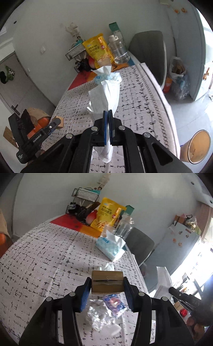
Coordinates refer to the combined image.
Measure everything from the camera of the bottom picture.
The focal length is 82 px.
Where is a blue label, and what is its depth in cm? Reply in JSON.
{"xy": [115, 304], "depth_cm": 21.3}
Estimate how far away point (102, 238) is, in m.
0.424
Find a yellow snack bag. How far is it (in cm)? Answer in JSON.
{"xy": [106, 214], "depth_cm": 60.0}
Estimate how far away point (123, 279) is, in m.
0.114
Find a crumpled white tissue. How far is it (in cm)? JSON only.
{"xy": [106, 266], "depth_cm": 27.6}
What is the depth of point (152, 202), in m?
0.764
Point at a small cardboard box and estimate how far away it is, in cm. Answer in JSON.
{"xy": [107, 282], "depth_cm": 11.1}
